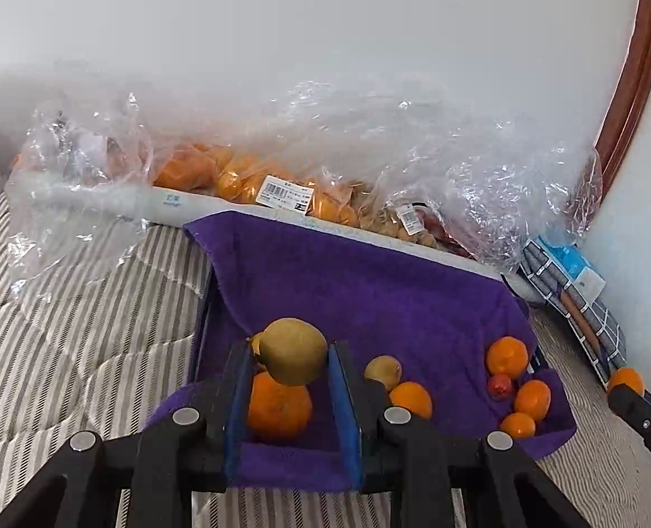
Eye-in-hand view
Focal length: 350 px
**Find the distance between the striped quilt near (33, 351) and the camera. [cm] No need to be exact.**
16 centimeters

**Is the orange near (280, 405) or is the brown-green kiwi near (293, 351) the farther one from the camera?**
The orange

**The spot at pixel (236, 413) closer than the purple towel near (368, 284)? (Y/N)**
Y

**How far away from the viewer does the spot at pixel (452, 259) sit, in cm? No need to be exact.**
39 centimeters

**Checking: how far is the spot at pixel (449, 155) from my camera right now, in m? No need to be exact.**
0.43 meters

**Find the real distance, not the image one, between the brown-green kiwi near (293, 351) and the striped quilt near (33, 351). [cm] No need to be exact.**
19 centimeters

